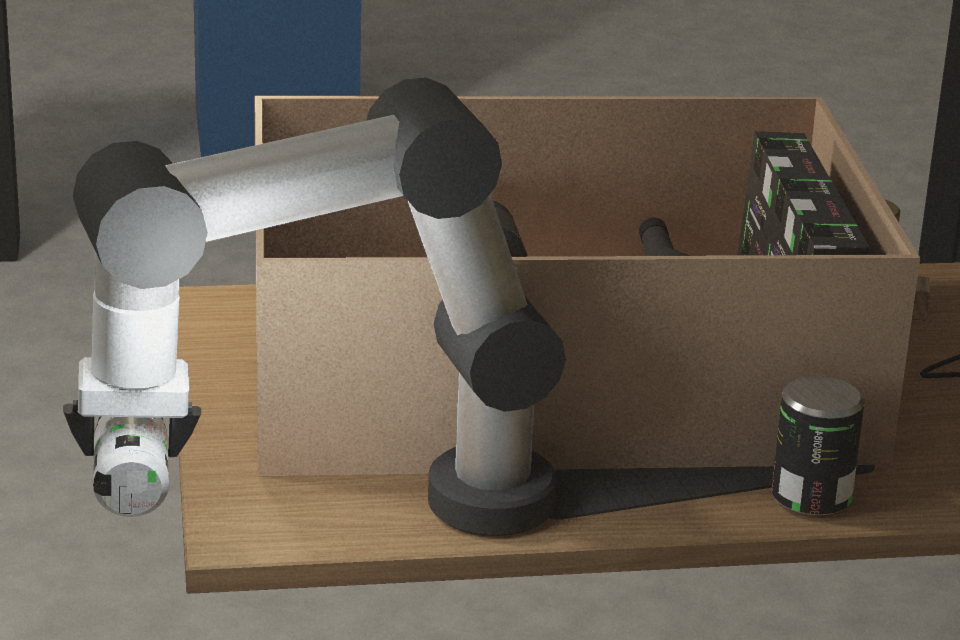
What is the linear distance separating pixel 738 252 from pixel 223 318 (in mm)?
546

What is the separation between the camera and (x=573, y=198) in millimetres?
2424

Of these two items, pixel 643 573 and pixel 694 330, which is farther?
pixel 643 573

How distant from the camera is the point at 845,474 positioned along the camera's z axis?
204.2cm

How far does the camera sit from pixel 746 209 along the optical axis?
2.34 metres

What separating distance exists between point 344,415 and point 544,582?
1.20 m

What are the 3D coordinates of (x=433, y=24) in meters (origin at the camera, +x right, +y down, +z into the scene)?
(-0.109, -0.695, 5.310)

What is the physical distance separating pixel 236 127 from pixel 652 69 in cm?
106.7

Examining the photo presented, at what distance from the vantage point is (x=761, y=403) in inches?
82.83

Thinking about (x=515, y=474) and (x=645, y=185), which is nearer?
(x=515, y=474)

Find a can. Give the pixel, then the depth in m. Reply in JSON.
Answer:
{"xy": [817, 446], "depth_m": 2.020}

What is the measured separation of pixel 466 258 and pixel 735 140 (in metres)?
0.61

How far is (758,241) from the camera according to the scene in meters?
2.29

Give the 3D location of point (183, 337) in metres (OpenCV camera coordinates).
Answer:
(-0.306, 0.018, 2.332)

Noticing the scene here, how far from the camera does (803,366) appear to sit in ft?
6.86

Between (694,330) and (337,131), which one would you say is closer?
(337,131)

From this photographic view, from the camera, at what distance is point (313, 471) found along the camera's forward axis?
2.09m

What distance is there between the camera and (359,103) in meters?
2.35
